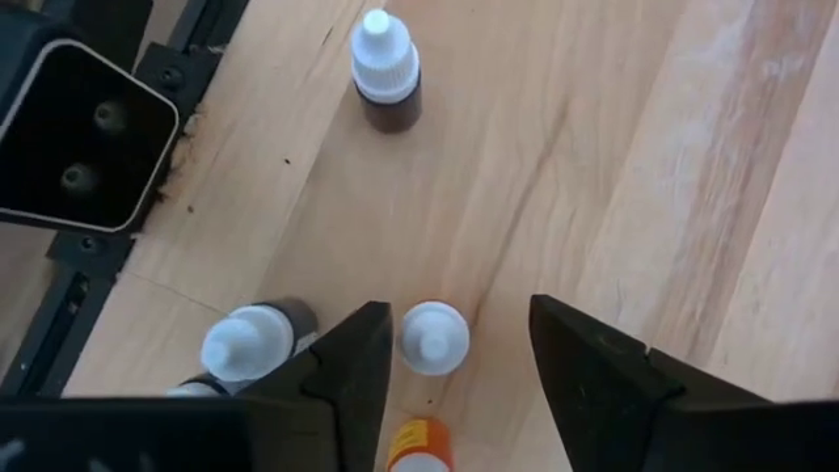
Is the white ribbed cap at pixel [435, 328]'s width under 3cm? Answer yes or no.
Yes.

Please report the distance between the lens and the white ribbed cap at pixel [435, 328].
Approximately 8.9cm.

